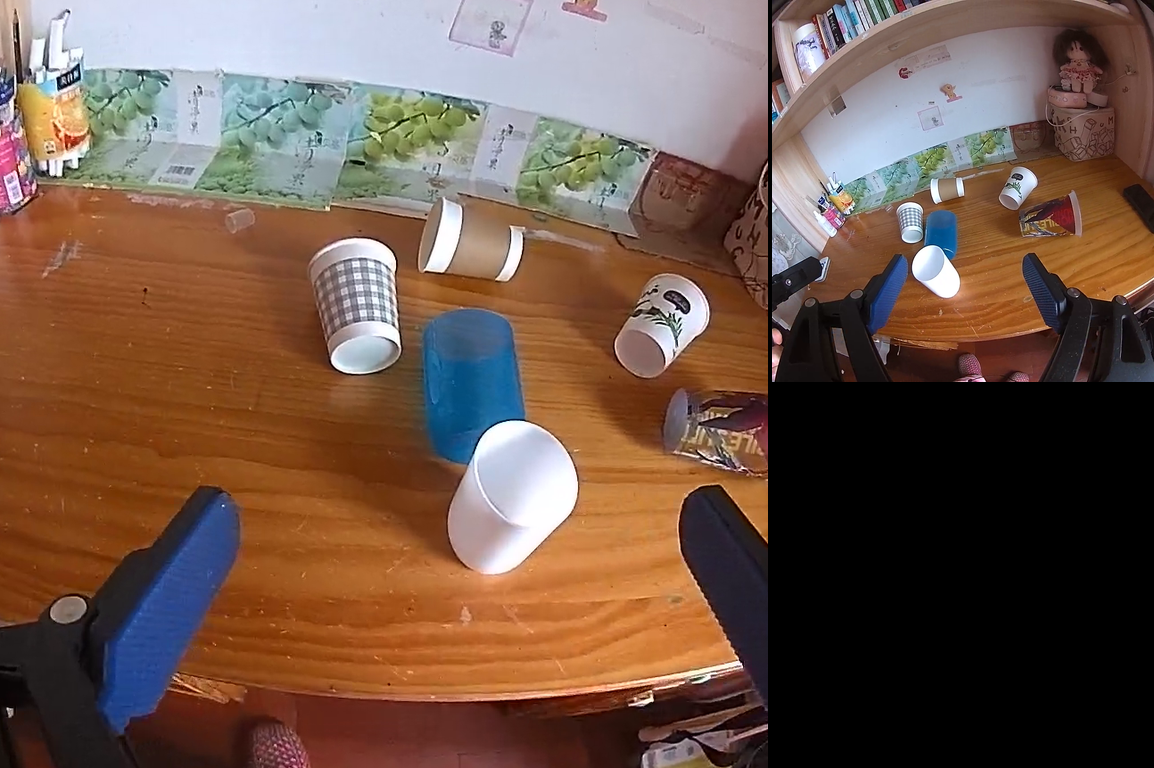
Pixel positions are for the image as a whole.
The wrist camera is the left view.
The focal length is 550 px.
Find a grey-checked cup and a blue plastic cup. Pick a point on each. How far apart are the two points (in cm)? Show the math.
Grey-checked cup: at (357, 304), depth ~ 38.6 cm
Blue plastic cup: at (472, 394), depth ~ 36.1 cm
Gap in the image plane ~ 10.2 cm
Depth gap = 38.6 - 36.1 = 2.5 cm
Straight-line distance = sqrt(gap in the image plane**2 + depth gap**2) = sqrt(10.2**2 + 2.5**2) = 10.5 cm
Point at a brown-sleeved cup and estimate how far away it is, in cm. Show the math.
Location: (472, 240)
Opposite edges: (467, 277), (477, 201)
Size in pixels = sqrt((477 - 467)**2 + (277 - 201)**2) = 77 px
Real size ~ 7.2 cm
Distance from the camera = focal length * real size / size in pixels = 550 * 7.2 / 77 = 51.4 cm
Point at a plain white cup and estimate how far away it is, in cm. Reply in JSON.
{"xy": [511, 511], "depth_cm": 26.7}
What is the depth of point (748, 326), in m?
0.588
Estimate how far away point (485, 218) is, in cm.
49.2
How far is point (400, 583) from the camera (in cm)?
31.3
